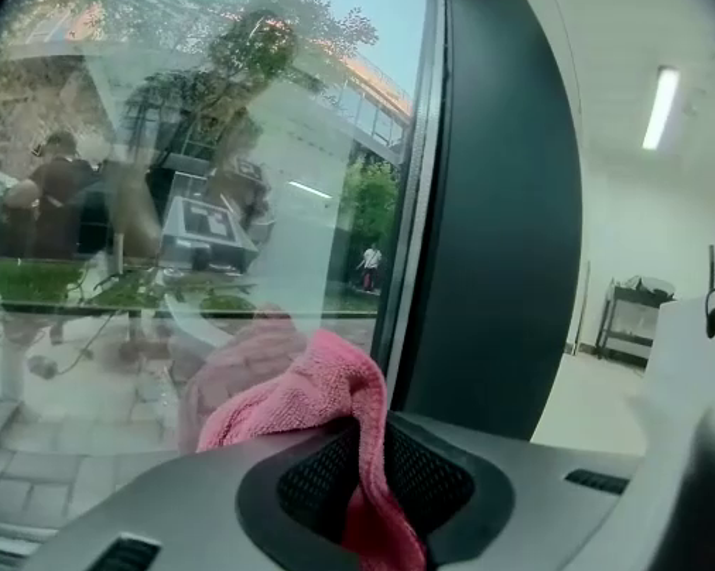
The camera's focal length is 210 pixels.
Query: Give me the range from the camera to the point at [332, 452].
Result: Roughly 6.9 cm
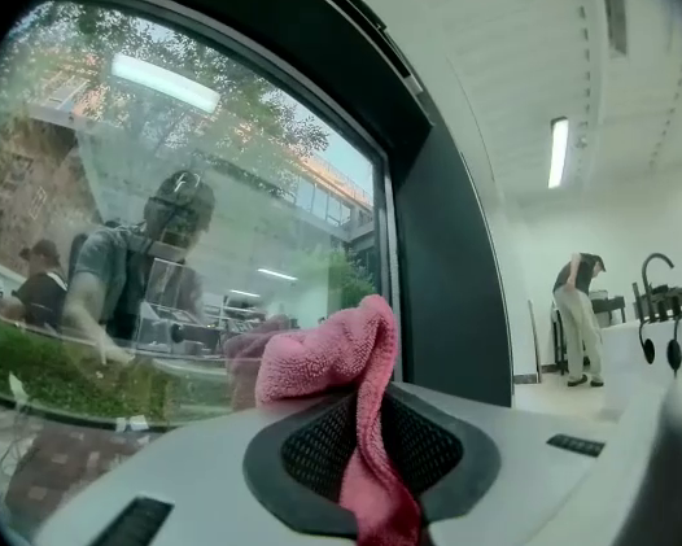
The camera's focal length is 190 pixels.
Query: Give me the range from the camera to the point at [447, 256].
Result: Roughly 16.8 cm
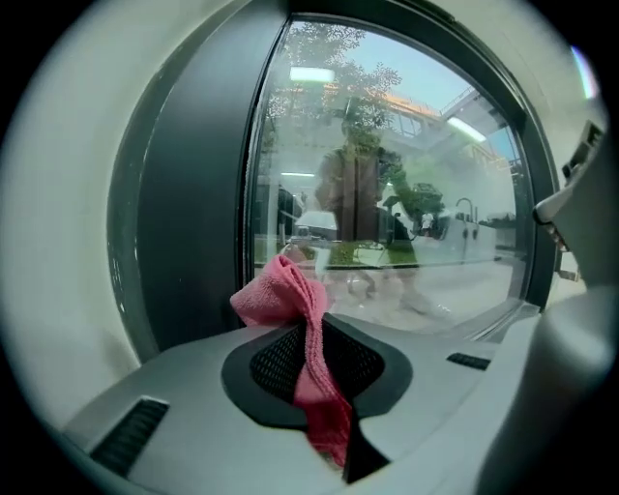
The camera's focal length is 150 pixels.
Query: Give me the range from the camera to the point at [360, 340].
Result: Roughly 6.6 cm
